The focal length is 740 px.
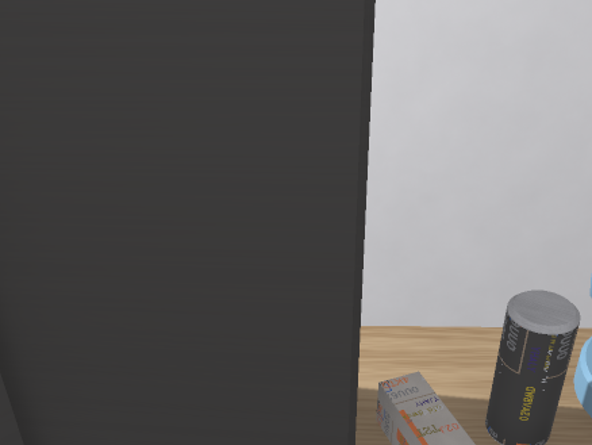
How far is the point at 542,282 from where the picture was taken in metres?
1.002

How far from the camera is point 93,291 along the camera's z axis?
0.308 m

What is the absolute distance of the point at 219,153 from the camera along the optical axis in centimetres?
27.1

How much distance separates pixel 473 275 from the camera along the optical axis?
1000mm

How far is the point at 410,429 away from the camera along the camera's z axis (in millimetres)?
580

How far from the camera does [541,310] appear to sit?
56.5 centimetres
